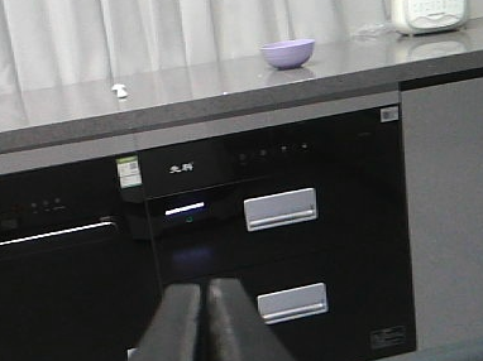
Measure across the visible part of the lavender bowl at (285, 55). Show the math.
True span ~ 11.2 cm
Edge pixels: (265, 58), (313, 52)
Span in pixels = sqrt((313 - 265)**2 + (58 - 52)**2) = 48 px
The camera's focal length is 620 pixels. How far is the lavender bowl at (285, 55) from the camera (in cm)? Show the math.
Depth = focal length * true span / span in pixels = 620 * 11.2 / 48 = 144.7 cm
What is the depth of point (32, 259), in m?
1.308
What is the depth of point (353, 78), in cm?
132.3
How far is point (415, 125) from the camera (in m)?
1.382
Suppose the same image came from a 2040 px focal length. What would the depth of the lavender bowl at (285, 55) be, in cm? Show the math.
Depth = focal length * true span / span in pixels = 2040 * 11.2 / 48 = 476.0 cm
